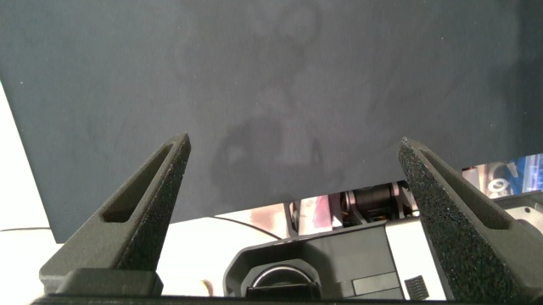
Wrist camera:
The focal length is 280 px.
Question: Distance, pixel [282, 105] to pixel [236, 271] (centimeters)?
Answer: 23.7

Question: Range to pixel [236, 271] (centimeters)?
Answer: 38.0

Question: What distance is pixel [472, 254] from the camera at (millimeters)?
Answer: 78

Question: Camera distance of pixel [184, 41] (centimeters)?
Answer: 29.7

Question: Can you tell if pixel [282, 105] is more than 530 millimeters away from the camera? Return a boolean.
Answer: false

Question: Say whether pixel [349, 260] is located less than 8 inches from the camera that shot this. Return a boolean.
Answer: false

